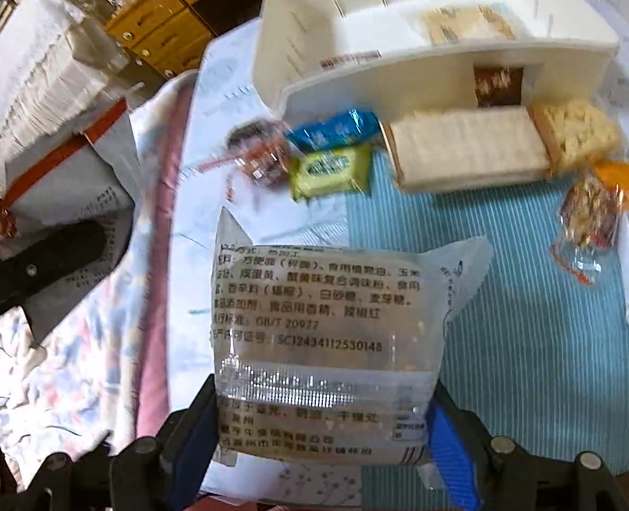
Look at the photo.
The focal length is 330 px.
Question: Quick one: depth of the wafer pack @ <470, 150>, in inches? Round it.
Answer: The depth is 8 in.

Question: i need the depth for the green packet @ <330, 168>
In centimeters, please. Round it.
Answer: Estimated at 27 cm.

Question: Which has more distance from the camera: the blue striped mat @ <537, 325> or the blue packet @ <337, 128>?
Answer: The more distant is the blue packet.

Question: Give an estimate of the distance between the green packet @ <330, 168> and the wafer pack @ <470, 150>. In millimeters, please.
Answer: Looks like 117 mm.

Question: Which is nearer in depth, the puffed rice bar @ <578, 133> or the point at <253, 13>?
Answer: I'd say the puffed rice bar @ <578, 133>.

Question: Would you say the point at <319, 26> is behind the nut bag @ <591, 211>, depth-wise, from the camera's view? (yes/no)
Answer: Yes

